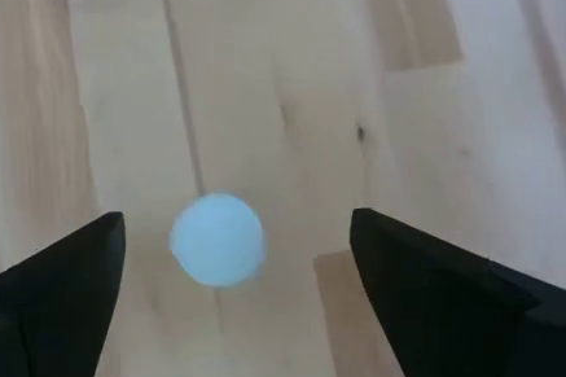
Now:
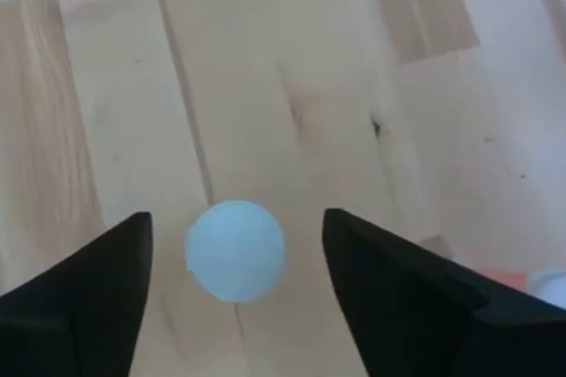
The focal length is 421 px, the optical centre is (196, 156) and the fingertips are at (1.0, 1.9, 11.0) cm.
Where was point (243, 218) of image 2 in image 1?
[227, 211]
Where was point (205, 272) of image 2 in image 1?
[189, 258]
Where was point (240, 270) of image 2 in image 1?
[222, 257]
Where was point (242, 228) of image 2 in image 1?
[226, 220]
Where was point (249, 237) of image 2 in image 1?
[232, 228]
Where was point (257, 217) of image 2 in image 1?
[239, 210]
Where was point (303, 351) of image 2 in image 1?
[276, 334]
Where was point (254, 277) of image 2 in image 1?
[234, 265]
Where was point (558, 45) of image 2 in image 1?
[537, 63]
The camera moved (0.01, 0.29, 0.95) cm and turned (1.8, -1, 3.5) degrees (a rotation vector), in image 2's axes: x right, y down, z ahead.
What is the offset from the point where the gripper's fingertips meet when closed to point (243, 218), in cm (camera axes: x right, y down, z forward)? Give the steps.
Match in image 1: (227, 211)
Lens distortion: small
Corrected for the turn = (227, 211) rotated by (-1.8, 1, -3.5) degrees = (238, 222)
Shift in x = 238 − 243 = -5 px, too small to triangulate
Depth by eye ≈ 11.0 cm
Right of the camera = (x − centre x) × depth / focal length = (243 − 196) × 11.0 / 421 = 1.2 cm
Down from the camera = (y − centre y) × depth / focal length = (218 − 156) × 11.0 / 421 = 1.6 cm
Offset = (right, down, depth) − fingertips = (1.2, 1.6, 11.0) − (1.0, 1.9, 11.0) = (0.2, -0.3, 0.0) cm
Between the fingers? yes
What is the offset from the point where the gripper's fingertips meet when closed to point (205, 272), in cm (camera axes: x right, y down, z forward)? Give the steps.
Match in image 1: (189, 258)
Lens distortion: small
Corrected for the turn = (189, 258) rotated by (-1.8, 1, -3.5) degrees = (203, 272)
Shift in x = 203 − 205 = -2 px, too small to triangulate
Depth by eye ≈ 10.8 cm
Right of the camera = (x − centre x) × depth / focal length = (205 − 196) × 10.8 / 421 = 0.2 cm
Down from the camera = (y − centre y) × depth / focal length = (272 − 156) × 10.8 / 421 = 3.0 cm
Offset = (right, down, depth) − fingertips = (0.2, 3.0, 10.8) − (1.0, 1.9, 11.0) = (-0.8, 1.1, -0.2) cm
Between the fingers? yes
